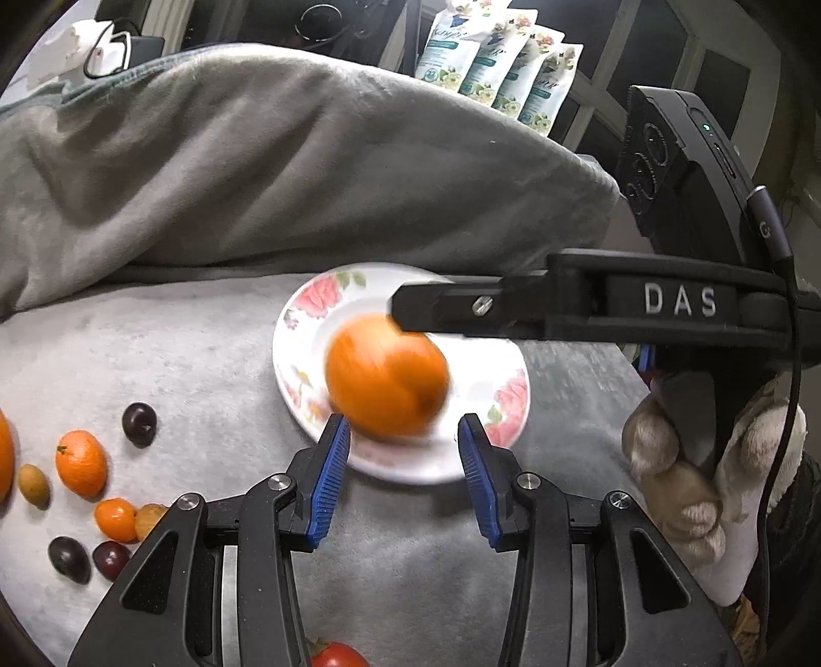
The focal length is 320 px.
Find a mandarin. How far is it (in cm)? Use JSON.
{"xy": [386, 376], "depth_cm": 13.0}
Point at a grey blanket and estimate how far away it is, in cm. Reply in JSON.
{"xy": [232, 163], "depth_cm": 17.6}
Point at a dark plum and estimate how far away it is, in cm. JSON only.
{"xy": [138, 417], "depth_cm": 12.4}
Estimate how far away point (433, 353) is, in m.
0.142
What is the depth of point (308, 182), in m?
0.215
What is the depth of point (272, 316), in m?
0.229
